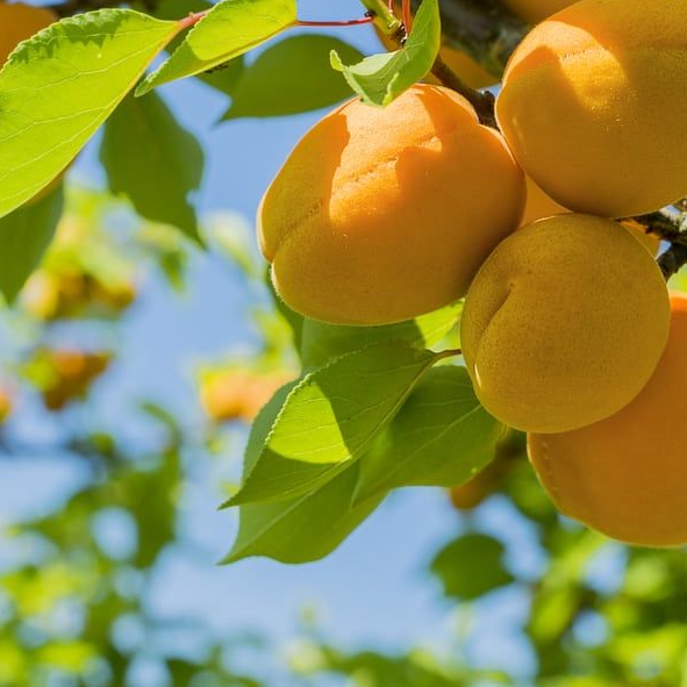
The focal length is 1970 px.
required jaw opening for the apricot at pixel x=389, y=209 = 4.9 cm
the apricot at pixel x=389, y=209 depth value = 35.3 cm
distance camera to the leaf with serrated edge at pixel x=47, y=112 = 35.4 cm
